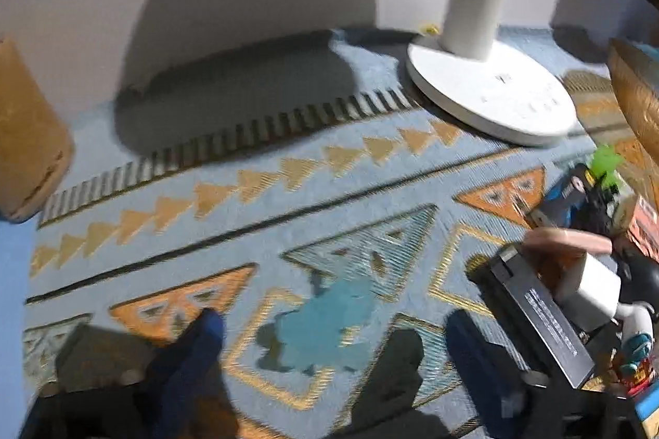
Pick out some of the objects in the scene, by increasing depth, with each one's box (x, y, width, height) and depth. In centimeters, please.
white cube: [555, 254, 66, 78]; 11.1 cm
black rectangular box: [483, 247, 112, 142]; 12.3 cm
pink oval object: [523, 227, 89, 28]; 12.4 cm
teal puzzle-shaped object: [275, 275, 101, 96]; 13.2 cm

